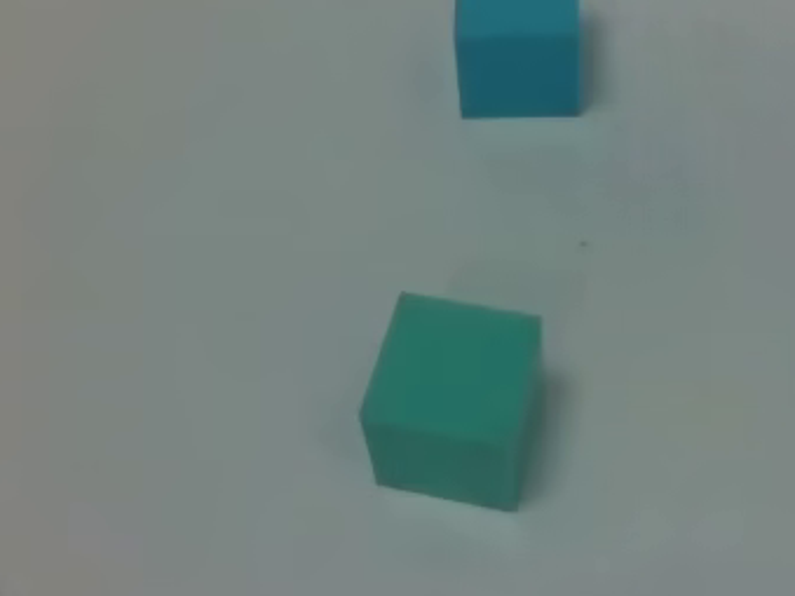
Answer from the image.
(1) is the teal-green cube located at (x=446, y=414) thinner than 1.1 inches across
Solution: Nope.
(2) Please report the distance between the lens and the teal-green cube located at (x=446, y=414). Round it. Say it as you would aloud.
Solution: Fourteen inches.
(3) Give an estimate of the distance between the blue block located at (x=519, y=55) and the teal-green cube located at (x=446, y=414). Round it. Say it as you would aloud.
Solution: Six inches.
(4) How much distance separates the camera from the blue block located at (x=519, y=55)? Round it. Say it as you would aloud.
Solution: Eighteen inches.
